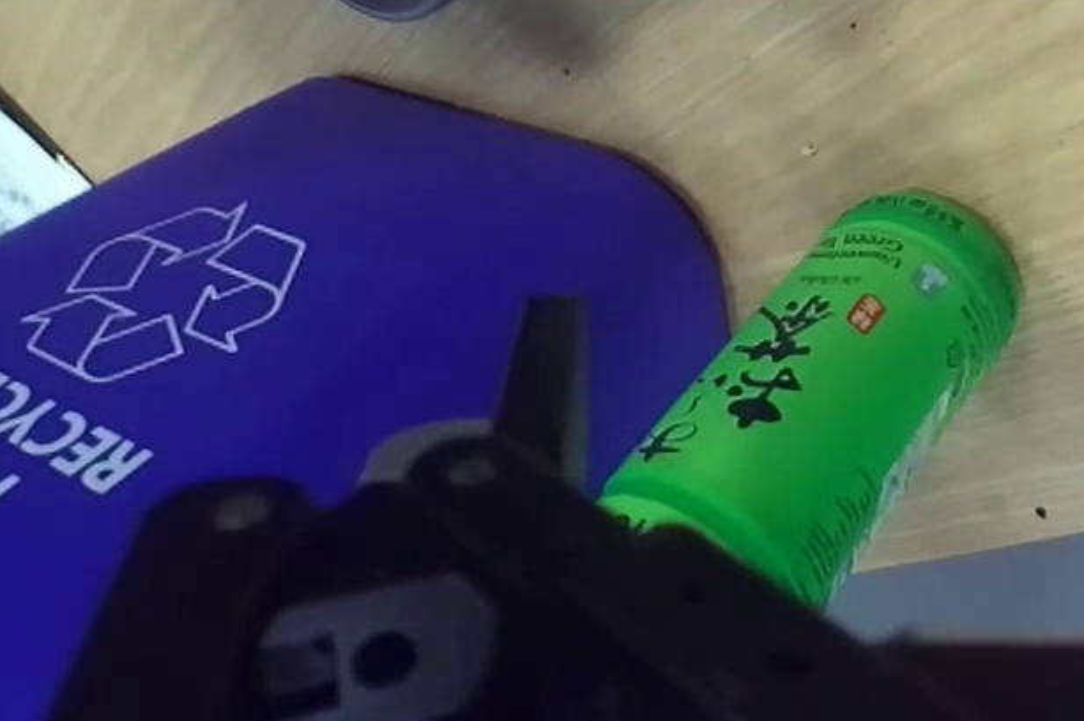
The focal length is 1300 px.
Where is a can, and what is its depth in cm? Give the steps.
Pixel: (787, 444)
Edges: (742, 328), (923, 454)
Size in the image = sqrt((923 - 742)**2 + (454 - 328)**2) = 221 px
Real size ~ 5.9 cm
Distance from the camera = focal length * real size / size in the image = 1300 * 5.9 / 221 = 34.7 cm
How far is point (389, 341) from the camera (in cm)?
37.6
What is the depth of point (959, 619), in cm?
134.5
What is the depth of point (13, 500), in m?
0.325
